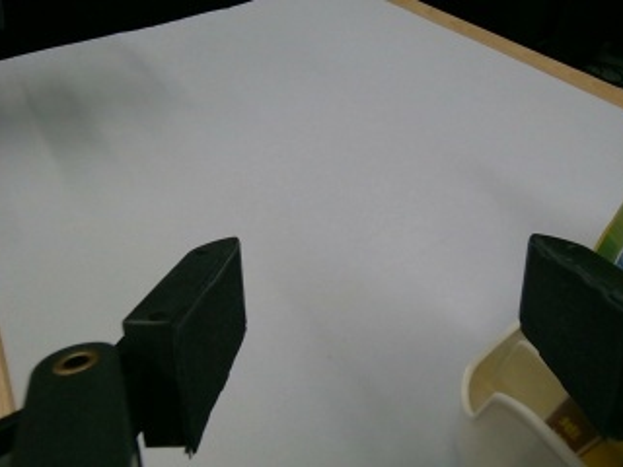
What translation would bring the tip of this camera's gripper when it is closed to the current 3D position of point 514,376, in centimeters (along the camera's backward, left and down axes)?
(-6.3, -6.9, 5.5)

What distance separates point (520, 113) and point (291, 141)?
21.3 cm

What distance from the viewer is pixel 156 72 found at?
0.453 meters

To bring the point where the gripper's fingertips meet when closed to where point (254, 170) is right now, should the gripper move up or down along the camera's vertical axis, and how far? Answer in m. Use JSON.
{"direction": "up", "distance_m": 0.056}

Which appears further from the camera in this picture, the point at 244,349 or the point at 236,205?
the point at 236,205

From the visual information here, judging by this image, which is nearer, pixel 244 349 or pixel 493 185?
pixel 244 349

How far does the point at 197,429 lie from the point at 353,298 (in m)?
0.185

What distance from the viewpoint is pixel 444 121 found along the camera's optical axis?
37.1 centimetres

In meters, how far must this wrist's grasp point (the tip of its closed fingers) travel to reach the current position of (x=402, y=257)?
0.164

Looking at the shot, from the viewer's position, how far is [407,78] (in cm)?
42.5

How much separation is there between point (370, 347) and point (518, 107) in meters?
0.286

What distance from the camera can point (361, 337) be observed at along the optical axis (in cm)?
23.4

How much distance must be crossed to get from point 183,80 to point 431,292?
0.335 meters

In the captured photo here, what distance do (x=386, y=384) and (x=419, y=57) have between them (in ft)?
1.223

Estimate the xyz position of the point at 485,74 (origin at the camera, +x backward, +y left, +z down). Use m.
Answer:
(-0.425, -0.182, -0.165)

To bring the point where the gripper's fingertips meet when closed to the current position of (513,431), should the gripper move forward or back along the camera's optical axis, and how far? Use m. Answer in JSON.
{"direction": "forward", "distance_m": 0.019}

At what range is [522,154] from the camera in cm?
33.5

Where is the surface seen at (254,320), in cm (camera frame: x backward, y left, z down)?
(-24.7, 3.2, 5.0)

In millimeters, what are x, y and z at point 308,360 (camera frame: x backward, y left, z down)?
(-227, 1, 68)

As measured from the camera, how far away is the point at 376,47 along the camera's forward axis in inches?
18.70

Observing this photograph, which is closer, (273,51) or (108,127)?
(108,127)

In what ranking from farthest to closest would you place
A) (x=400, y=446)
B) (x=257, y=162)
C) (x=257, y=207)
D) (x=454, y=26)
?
(x=454, y=26) > (x=257, y=162) > (x=257, y=207) > (x=400, y=446)

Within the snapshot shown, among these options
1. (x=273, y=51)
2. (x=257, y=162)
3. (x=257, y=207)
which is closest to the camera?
(x=257, y=207)

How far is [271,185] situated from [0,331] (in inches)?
7.32

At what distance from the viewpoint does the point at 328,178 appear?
327 mm

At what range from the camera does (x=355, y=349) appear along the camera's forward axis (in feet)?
0.752

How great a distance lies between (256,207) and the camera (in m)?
0.309
